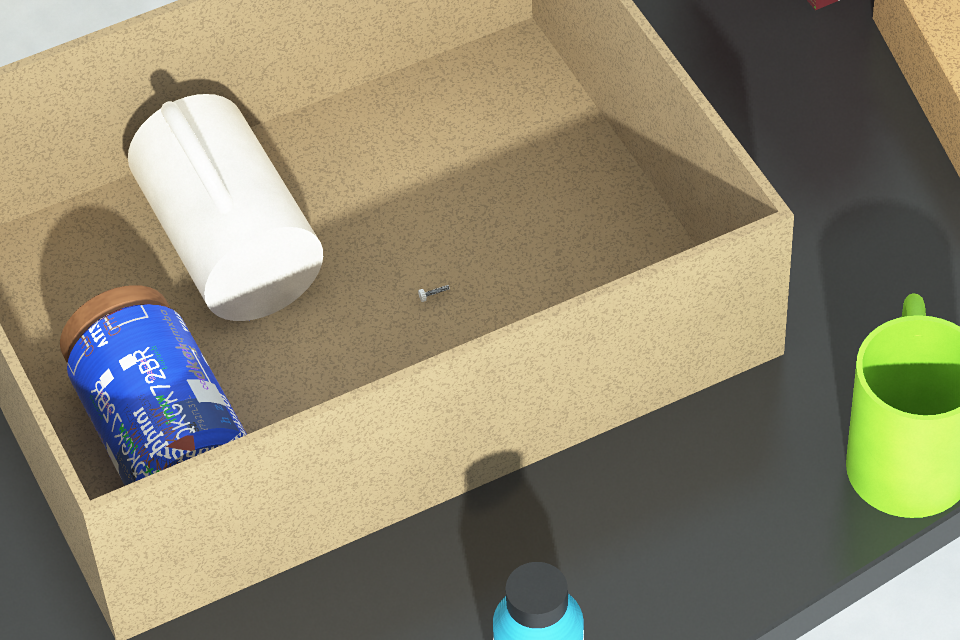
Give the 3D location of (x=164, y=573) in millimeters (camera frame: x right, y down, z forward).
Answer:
(-161, 130, 1474)

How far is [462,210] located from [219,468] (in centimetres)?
29.9

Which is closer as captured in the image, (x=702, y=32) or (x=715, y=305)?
(x=715, y=305)

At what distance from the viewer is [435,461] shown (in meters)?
1.516

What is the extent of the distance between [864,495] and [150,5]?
1.505 metres

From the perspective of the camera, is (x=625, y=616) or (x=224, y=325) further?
(x=224, y=325)

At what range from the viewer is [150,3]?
2882 mm

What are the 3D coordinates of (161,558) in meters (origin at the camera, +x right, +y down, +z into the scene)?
(-0.162, 0.121, 1.464)

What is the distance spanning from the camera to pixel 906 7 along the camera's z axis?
5.532ft

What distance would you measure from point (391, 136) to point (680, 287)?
27.2 centimetres

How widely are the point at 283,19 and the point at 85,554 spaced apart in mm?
359

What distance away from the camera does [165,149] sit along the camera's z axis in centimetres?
161.9

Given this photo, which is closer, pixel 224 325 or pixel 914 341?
pixel 914 341

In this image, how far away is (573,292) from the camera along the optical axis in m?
1.628

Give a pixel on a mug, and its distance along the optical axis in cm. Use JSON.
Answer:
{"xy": [224, 207], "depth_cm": 157.6}

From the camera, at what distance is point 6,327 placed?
1629 mm

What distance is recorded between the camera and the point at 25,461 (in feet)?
5.166

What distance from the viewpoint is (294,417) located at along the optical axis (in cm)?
143.7
